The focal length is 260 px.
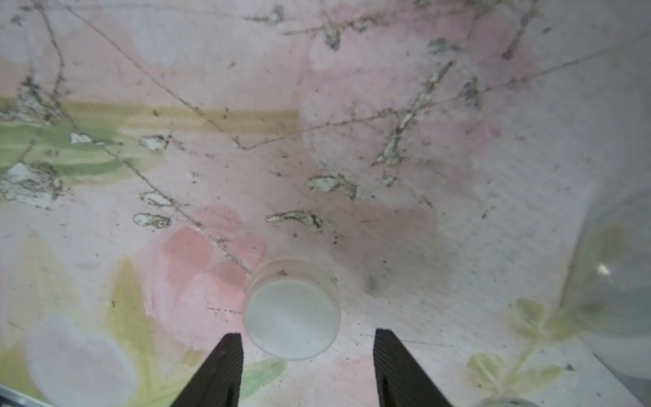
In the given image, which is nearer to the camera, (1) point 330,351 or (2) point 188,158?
(2) point 188,158

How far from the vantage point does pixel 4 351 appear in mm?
128

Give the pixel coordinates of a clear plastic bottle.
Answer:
(635, 291)

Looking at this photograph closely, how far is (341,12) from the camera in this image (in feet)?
0.25

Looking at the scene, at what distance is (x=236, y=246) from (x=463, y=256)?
0.09m

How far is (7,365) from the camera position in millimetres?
131

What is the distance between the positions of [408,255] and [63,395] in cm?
19.9

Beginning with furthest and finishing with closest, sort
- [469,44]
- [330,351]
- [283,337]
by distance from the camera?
[330,351], [283,337], [469,44]

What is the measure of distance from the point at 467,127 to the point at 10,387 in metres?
0.26

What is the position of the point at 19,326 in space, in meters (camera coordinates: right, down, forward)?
(-0.153, 0.057, 0.121)

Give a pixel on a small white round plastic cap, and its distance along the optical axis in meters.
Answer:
(290, 310), 0.102 meters

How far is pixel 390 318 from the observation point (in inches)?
4.69

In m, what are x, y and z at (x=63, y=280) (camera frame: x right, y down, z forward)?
(-0.119, 0.032, 0.111)

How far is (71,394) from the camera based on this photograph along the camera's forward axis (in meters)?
0.14

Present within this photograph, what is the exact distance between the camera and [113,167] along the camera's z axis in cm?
9.3

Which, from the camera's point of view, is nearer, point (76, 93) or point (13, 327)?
point (76, 93)

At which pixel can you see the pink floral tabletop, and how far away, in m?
(381, 87), 0.085 m

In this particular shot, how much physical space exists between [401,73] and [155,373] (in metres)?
0.17

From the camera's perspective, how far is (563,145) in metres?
0.09

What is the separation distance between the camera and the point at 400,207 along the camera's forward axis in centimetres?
10.0
